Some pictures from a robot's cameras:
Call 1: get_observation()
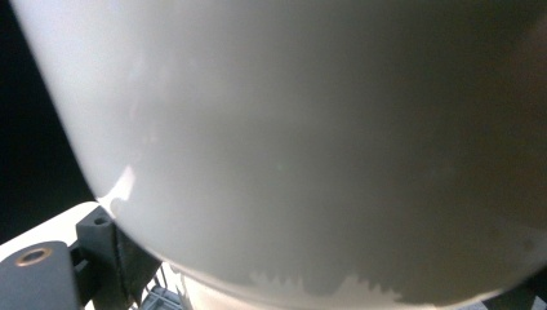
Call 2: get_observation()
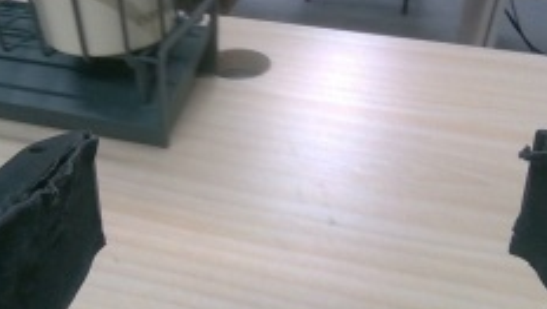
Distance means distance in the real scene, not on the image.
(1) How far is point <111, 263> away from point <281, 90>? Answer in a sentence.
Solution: Measured in 3D, the distance from point <111, 263> to point <281, 90> is 172 mm.
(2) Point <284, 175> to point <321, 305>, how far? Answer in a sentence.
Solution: The estimated distance from point <321, 305> to point <284, 175> is 82 mm.
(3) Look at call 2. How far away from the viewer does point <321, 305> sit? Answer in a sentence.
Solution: The camera sees point <321, 305> at a depth of 215 mm.
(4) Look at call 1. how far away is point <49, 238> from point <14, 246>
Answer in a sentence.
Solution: The real-world distance between point <14, 246> and point <49, 238> is approximately 42 mm.
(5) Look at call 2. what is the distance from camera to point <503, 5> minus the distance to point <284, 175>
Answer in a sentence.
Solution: The depth of point <503, 5> exceeds that of point <284, 175> by 1176 mm.
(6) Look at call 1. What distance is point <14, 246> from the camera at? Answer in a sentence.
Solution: The camera sees point <14, 246> at a depth of 419 mm.
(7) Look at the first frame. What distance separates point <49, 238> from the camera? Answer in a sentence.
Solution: Relative to the camera, point <49, 238> sits at a depth of 436 mm.
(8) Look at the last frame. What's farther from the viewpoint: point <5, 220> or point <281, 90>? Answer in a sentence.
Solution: In terms of distance to the camera, between point <5, 220> and point <281, 90> the larger belongs to point <281, 90>.
